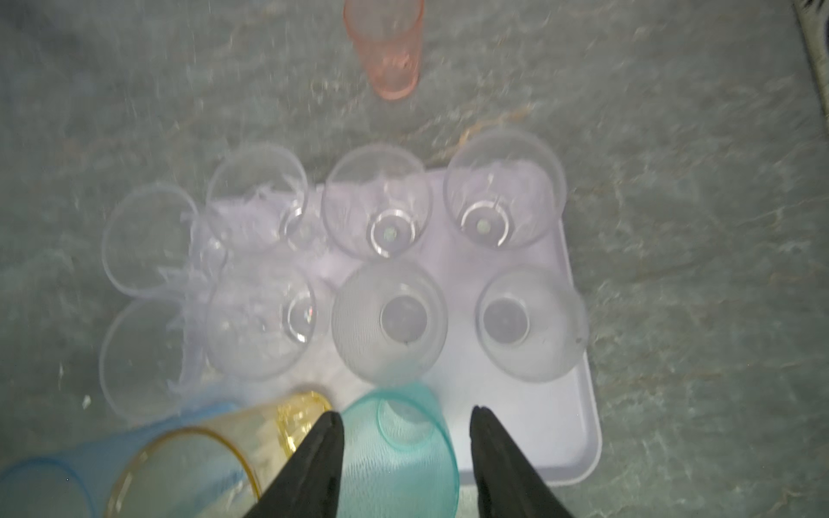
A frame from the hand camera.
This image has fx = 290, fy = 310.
Query: Sideways move to line up with the tray seen at column 538, row 404, please.
Result: right 11.9 centimetres
Query: If the gripper moves 20 centimetres in the direction it points, is it still short of the tray seen at column 538, row 404, or not? Answer yes or no.
Result: no
